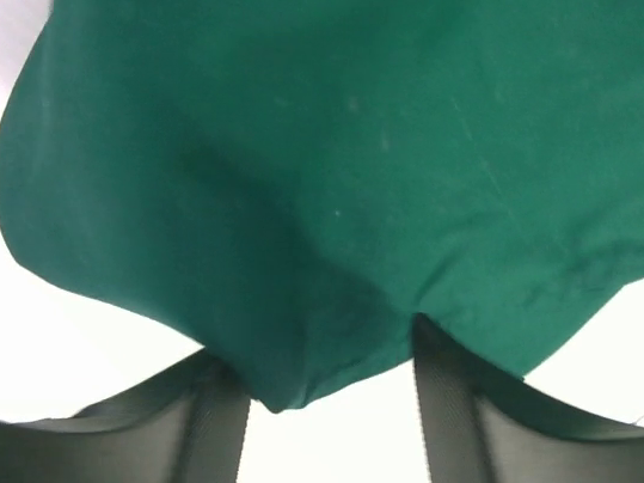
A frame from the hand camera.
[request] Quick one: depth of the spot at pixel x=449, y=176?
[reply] 16.1 cm.
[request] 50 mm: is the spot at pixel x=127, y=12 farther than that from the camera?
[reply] Yes.
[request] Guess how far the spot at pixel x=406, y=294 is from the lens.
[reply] 17.2 cm.
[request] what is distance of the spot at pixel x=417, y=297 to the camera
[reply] 17.4 cm.
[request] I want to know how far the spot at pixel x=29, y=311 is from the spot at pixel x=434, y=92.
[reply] 17.9 cm.
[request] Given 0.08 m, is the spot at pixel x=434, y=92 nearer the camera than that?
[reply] No.
